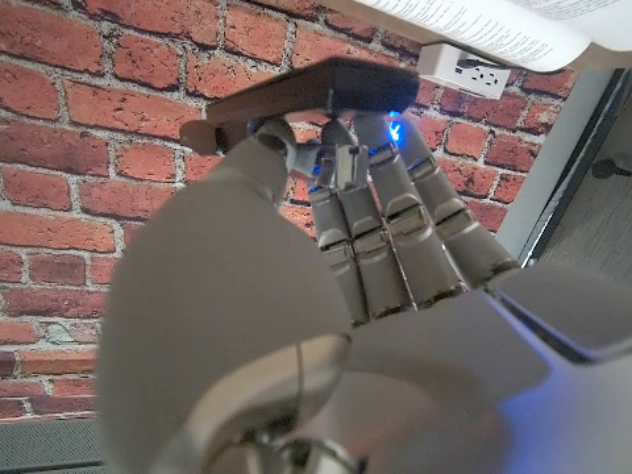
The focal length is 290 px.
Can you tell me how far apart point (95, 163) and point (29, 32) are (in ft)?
0.53

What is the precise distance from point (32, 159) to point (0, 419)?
1.842 ft

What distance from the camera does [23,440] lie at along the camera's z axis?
1249 mm

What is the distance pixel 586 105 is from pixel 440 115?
51.88 inches

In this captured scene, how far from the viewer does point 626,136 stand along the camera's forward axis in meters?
1.21

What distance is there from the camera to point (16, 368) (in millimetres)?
618

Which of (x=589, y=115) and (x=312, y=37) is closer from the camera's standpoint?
(x=312, y=37)

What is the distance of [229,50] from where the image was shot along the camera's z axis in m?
0.46

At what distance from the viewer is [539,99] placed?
55.3cm

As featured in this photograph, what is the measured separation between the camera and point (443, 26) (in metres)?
0.26

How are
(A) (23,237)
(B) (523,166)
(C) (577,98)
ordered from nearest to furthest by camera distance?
(A) (23,237)
(B) (523,166)
(C) (577,98)

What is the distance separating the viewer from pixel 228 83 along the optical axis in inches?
18.89

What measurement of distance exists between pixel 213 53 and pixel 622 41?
0.48 meters

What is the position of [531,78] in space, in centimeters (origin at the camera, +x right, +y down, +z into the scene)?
(40.7, -27.5, 53.3)

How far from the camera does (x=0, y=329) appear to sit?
1.910 ft

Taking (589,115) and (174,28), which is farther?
(589,115)

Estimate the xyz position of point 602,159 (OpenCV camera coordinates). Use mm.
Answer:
(1315, -324, 1266)

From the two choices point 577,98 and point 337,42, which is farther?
point 577,98

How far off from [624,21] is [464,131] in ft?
1.29

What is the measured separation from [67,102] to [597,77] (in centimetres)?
188.8

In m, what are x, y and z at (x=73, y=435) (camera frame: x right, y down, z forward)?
(-1.016, 0.768, 1.294)

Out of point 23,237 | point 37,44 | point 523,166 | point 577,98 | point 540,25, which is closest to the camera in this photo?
point 540,25

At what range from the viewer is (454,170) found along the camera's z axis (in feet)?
2.00
